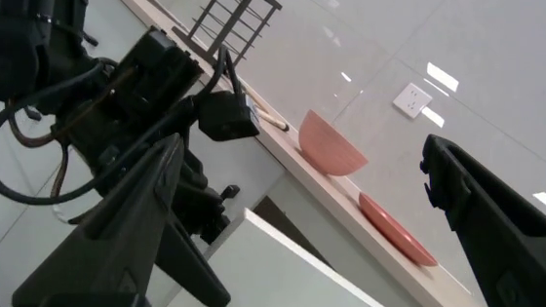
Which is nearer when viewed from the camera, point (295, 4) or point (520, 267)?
point (520, 267)

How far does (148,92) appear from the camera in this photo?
251mm

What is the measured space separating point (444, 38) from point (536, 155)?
0.421m

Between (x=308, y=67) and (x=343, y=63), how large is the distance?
0.130 meters

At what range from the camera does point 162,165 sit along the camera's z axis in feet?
0.347

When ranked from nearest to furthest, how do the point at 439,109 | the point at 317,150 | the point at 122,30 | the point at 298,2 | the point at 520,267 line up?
the point at 520,267, the point at 317,150, the point at 122,30, the point at 439,109, the point at 298,2

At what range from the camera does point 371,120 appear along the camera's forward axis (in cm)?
102.1

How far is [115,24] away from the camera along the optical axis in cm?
73.2

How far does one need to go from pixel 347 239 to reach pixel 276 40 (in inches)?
38.41

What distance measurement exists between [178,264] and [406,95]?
3.133 ft

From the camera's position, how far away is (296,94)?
45.47 inches

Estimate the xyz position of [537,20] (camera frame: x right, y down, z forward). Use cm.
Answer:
(73.2, -36.7, 84.2)

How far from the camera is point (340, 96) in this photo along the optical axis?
42.45 inches

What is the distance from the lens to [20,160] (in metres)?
0.803

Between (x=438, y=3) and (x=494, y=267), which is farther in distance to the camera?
(x=438, y=3)

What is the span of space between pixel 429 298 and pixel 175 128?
33.7cm

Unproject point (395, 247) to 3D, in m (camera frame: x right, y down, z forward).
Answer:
(0.186, 0.143, 0.476)

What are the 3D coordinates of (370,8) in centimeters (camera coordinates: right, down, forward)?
(33.1, -49.5, 106.5)

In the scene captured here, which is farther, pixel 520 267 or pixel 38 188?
pixel 38 188

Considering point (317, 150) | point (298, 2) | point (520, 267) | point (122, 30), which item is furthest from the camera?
point (298, 2)

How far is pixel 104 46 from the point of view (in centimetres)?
73.4

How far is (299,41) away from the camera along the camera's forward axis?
117.4cm

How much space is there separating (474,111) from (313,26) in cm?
61.3
